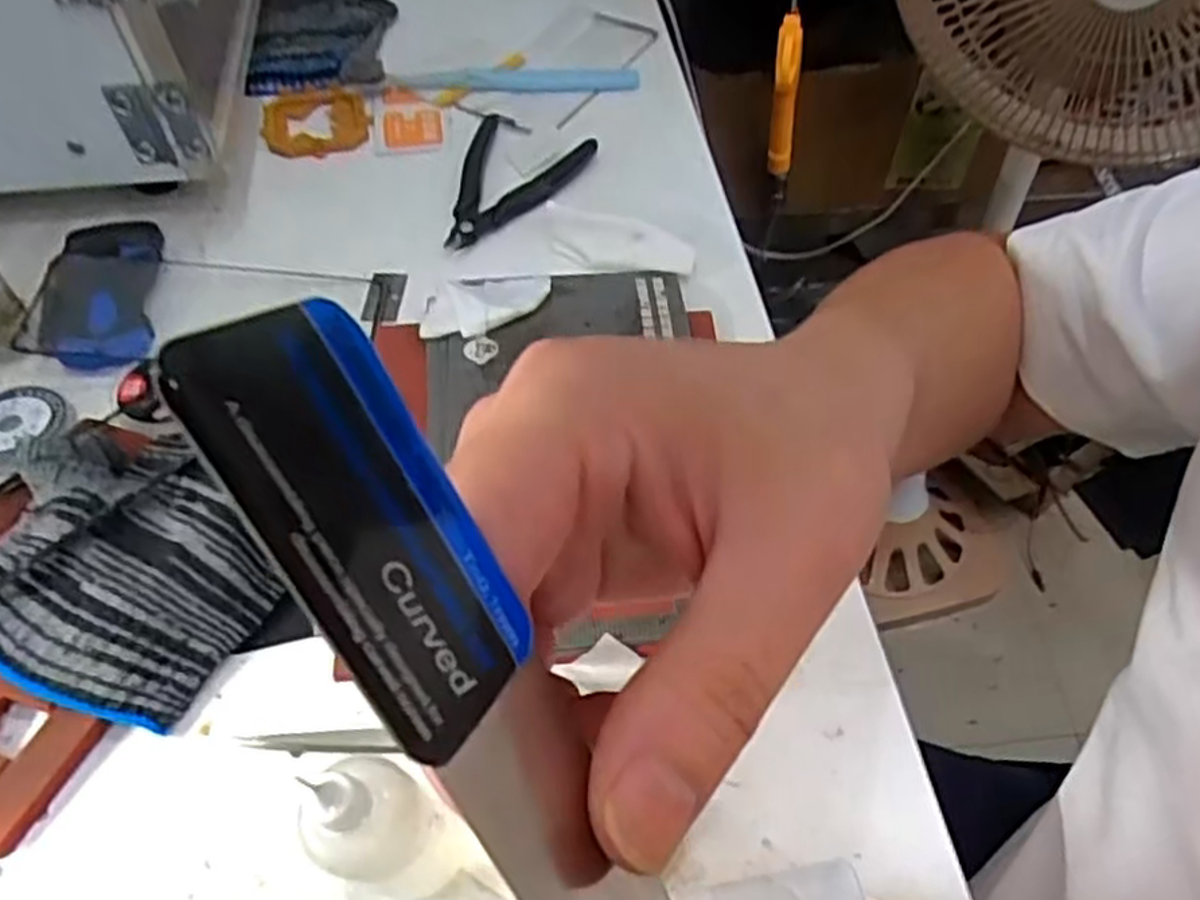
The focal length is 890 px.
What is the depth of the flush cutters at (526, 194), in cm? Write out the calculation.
Endpoints: (494, 113), (460, 249)
Real size ≈ 8.0 cm
Size in the image = √((494 − 460)² + (249 − 113)²) = 140 px
Distance from the camera = focal length × real size ÷ size in the image = 890 × 8.0 ÷ 140 = 50.9 cm
